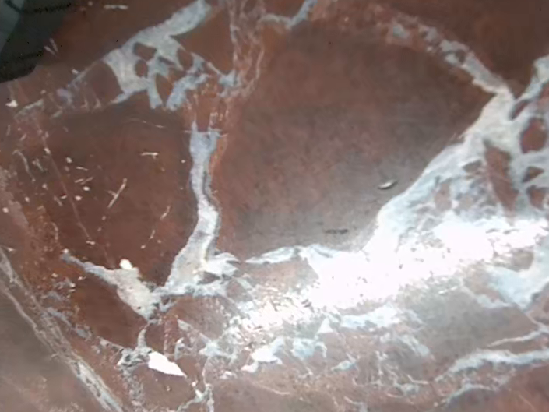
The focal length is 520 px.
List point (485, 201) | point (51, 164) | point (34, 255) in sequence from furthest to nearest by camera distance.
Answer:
point (34, 255)
point (51, 164)
point (485, 201)

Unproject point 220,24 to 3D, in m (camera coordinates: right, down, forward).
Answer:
(-0.015, -0.047, 0.149)

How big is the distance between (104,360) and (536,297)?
16.8cm

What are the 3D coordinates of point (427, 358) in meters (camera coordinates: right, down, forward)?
(0.050, 0.047, 0.171)

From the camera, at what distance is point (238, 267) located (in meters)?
0.180

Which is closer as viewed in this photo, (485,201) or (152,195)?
(485,201)

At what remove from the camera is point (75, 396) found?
238mm

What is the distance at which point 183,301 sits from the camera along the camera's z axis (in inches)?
7.65

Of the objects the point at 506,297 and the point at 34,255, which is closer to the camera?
the point at 506,297

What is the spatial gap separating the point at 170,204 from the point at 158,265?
26mm

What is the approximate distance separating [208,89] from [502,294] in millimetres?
104

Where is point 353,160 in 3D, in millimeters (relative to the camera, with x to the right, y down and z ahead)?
(23, -12, 153)

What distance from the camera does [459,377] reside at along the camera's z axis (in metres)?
0.169

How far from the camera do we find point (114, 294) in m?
0.204

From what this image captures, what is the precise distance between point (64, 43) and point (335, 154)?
0.092m

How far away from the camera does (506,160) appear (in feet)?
0.458

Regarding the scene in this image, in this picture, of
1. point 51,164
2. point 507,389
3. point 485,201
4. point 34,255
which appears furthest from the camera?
point 34,255

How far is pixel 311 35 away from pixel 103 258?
112 millimetres

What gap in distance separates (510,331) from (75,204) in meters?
0.153

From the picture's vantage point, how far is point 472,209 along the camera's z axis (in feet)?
0.483

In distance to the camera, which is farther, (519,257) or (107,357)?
(107,357)

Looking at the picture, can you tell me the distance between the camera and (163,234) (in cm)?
18.5

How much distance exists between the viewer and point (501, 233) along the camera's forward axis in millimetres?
147
